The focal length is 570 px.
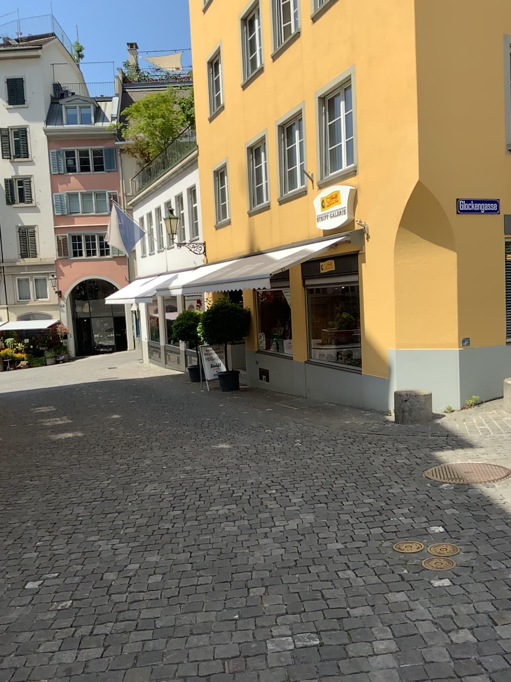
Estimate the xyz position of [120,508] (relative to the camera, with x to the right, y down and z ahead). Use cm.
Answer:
(-115, 142, 476)

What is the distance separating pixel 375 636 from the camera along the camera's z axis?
2537mm

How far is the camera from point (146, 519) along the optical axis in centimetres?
445

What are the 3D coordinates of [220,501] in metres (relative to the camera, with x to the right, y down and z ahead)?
(-0.30, 1.35, 4.72)

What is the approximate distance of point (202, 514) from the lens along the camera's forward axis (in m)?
4.45

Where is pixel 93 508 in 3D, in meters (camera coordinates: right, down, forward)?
(-1.39, 1.44, 4.81)

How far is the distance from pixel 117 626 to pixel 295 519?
1623 mm

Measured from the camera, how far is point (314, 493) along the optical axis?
4703 millimetres

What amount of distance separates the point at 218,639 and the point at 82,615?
823 mm

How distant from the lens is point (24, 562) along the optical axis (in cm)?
378

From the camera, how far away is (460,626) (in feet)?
8.38

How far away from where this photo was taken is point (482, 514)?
4.00m

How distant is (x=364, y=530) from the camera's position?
382 cm

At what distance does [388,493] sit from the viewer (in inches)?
180
